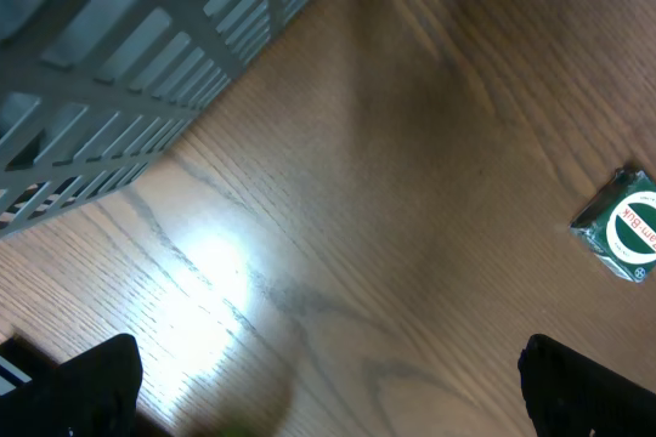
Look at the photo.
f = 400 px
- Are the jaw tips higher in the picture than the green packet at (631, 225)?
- no
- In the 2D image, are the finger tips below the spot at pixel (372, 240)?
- yes
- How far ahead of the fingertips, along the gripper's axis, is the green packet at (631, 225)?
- 0.199 metres
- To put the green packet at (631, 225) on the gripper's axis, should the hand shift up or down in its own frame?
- down
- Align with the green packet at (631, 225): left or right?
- right
